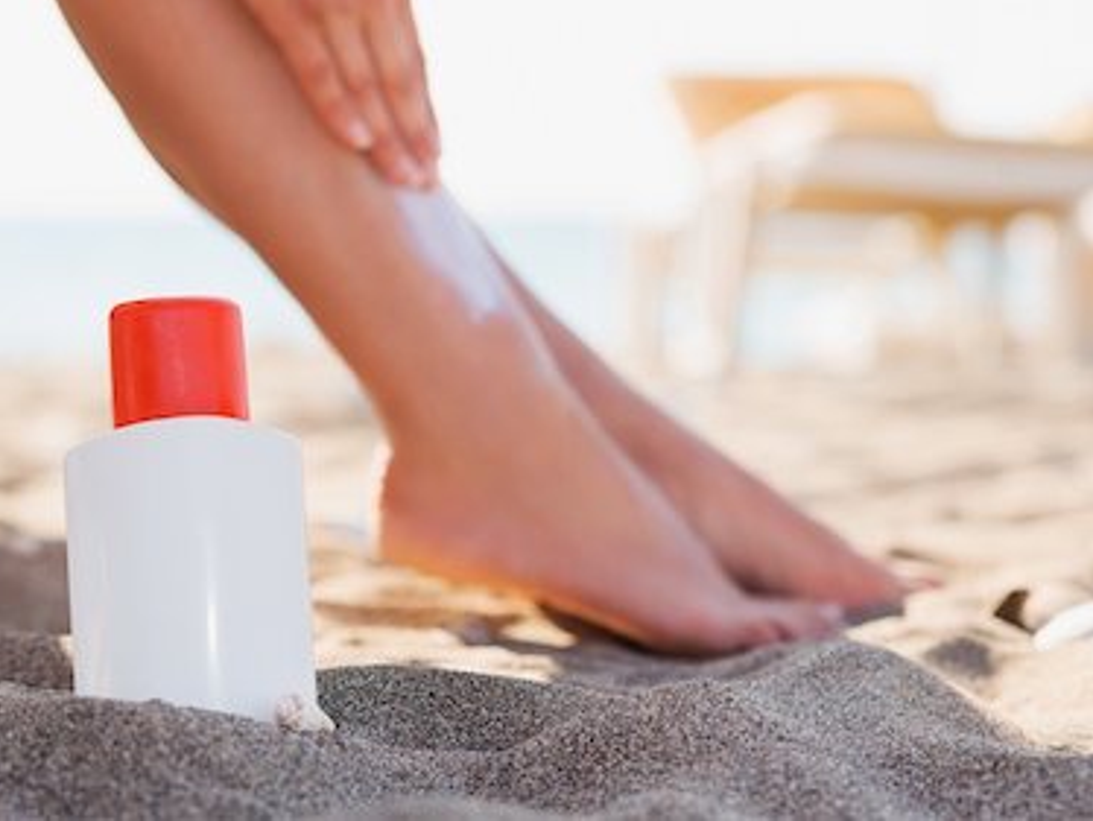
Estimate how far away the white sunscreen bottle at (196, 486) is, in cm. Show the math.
Edges: (183, 297), (207, 710)
Real span ~ 14.3 cm
Apparent span = sqrt((207 - 183)**2 + (710 - 297)**2) = 414 px
Focal length ~ 1730 px
Depth = focal length * real span / apparent span = 1730 * 14.3 / 414 = 59.8 cm
